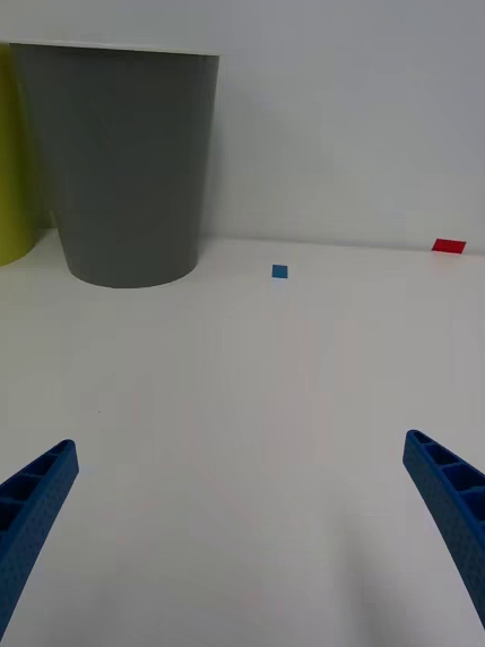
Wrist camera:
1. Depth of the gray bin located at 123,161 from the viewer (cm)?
Approximately 40.4 centimetres.
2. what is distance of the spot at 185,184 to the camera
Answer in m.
The spot at 185,184 sits about 0.453 metres away.
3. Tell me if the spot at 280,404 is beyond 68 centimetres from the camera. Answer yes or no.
No.
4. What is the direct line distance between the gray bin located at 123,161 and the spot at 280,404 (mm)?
roughly 260 millimetres
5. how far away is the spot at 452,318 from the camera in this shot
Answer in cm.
Approximately 46.7 centimetres.
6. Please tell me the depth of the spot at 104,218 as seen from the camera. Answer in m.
Maybe 0.435 metres.
